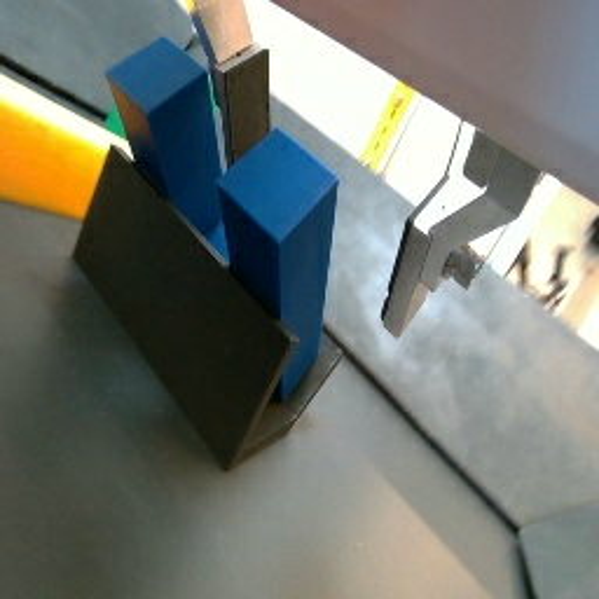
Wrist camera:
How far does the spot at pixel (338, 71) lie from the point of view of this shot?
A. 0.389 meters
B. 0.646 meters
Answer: B
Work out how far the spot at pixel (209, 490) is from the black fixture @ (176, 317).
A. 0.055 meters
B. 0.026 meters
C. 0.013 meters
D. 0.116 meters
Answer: A
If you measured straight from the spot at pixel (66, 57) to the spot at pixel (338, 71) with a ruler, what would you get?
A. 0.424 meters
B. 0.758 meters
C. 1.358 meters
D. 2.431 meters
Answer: A
